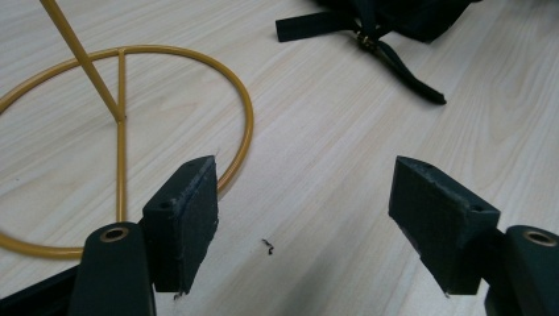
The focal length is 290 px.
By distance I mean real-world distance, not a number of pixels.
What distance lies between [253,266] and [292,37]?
0.186 meters

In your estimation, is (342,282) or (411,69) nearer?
(342,282)

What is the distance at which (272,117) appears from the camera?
185mm

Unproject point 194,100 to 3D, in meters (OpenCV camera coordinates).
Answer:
(-0.057, -0.038, 0.190)

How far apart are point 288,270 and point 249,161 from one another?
0.210ft

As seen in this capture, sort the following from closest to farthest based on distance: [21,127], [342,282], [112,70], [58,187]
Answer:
[342,282], [58,187], [21,127], [112,70]

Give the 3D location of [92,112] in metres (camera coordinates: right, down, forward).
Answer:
(-0.119, -0.029, 0.181)

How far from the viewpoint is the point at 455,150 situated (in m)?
0.176

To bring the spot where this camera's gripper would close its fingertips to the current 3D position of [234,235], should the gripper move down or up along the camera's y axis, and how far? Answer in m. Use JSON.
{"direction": "down", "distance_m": 0.030}

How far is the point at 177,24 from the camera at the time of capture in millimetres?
244

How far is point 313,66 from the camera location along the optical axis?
0.219m

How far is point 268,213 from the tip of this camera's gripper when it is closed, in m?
0.041

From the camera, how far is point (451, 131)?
186 mm

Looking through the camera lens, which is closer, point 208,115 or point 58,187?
point 58,187

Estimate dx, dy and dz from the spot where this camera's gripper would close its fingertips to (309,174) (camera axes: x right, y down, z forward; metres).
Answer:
(0.007, 0.002, 0.047)

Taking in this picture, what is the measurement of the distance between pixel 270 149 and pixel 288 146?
1.1cm

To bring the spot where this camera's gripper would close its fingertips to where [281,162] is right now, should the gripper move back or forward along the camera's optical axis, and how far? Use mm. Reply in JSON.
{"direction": "forward", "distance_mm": 51}

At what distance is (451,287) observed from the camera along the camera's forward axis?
0.072 meters

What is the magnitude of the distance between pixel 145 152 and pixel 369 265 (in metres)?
0.135

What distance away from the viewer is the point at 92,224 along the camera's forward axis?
0.453ft

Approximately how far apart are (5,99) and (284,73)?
182 millimetres

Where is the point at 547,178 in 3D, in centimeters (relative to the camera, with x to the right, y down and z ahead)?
(15.8, 1.2, 16.7)

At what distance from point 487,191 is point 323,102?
0.110 metres

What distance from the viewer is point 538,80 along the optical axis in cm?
22.2

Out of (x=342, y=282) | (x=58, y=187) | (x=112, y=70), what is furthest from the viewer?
(x=112, y=70)

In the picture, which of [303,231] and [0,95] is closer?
[303,231]

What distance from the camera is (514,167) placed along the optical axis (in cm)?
17.1
